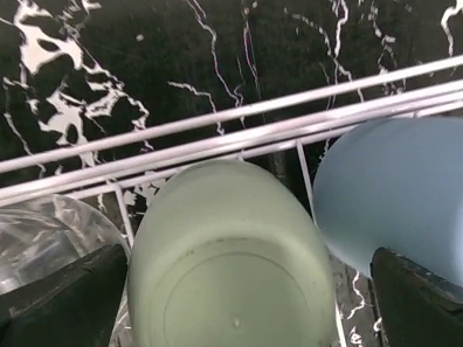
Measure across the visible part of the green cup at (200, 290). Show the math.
True size: about 5.2 cm
Edge pixels: (129, 301), (331, 272)
Size in pixels = sqrt((331 - 129)^2 + (301 - 272)^2) = 204 px
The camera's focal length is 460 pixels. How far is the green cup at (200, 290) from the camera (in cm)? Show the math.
Distance = focal length * true size / size in pixels = 460 * 5.2 / 204 = 11.7 cm
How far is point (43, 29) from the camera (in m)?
0.215
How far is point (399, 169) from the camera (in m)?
0.146
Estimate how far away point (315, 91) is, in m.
0.238
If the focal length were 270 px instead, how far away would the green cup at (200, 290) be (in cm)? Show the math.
Distance = focal length * true size / size in pixels = 270 * 5.2 / 204 = 6.9 cm
